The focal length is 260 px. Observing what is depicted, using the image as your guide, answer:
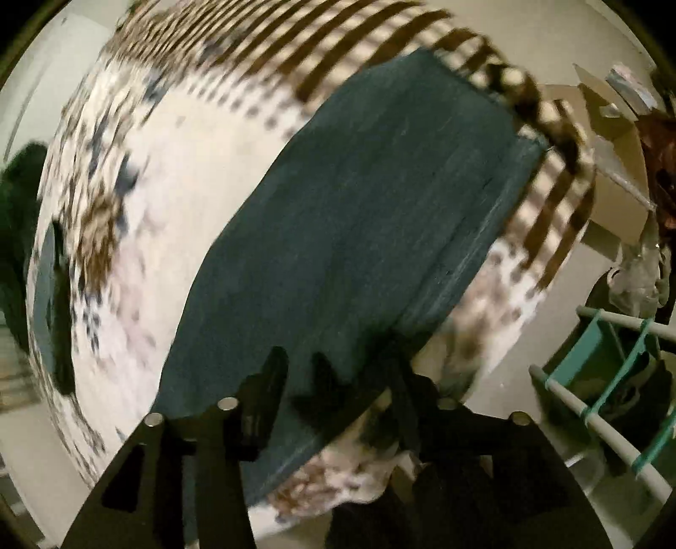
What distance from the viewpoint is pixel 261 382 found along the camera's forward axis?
0.09 metres

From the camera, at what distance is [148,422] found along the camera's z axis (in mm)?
57

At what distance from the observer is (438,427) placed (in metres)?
0.06

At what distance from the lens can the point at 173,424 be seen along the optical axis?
0.208 ft

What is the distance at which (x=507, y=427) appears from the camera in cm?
5.8

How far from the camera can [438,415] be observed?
0.07 meters

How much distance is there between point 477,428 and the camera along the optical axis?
6.0 cm

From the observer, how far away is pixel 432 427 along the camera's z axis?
0.06m
